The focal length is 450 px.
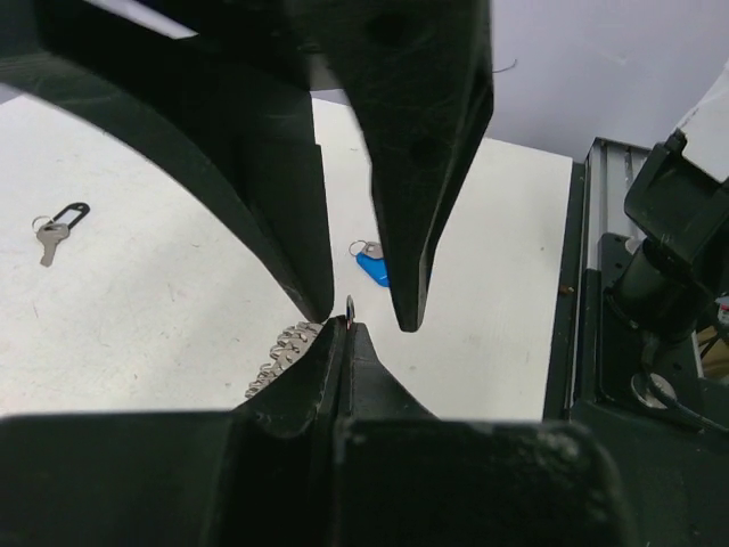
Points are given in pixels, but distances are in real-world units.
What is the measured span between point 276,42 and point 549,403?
0.983ft

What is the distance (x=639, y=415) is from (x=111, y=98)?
35.0 centimetres

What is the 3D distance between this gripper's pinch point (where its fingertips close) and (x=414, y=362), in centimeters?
19.1

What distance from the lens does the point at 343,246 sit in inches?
16.28

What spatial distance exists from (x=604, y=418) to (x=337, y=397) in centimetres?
28.9

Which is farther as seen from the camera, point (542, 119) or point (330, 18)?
point (542, 119)

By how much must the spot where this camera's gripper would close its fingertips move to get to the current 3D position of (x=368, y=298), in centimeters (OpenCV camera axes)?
(1.0, -0.1, 22.2)

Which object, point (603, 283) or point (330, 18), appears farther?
point (603, 283)

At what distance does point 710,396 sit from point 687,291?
0.080m

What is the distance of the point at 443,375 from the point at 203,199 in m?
0.251

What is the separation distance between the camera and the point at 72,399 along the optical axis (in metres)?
0.293

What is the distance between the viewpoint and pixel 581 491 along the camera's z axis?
0.030m

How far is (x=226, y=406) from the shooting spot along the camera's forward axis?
0.973 ft

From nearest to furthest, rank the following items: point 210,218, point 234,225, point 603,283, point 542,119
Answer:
point 234,225 → point 603,283 → point 210,218 → point 542,119

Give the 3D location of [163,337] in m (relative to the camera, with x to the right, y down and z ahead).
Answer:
(-0.148, 0.044, 0.332)

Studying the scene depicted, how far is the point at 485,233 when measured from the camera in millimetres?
439

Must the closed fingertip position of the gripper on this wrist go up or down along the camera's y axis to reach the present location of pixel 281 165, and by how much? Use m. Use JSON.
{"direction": "up", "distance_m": 0.049}

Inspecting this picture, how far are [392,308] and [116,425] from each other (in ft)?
1.099

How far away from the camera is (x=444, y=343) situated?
34.4cm

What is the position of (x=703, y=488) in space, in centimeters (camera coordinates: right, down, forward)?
(21.2, 13.0, 27.5)

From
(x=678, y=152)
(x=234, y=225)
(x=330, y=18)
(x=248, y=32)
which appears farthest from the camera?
(x=678, y=152)

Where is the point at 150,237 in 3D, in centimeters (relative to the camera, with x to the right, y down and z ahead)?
(-19.3, -3.8, 40.8)

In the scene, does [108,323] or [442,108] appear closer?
[442,108]

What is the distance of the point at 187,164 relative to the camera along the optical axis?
0.098 meters

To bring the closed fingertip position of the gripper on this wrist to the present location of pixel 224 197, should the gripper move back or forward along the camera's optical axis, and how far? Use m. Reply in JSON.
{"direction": "back", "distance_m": 0.042}

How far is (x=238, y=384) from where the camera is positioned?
308 mm

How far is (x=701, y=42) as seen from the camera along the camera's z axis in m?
0.478
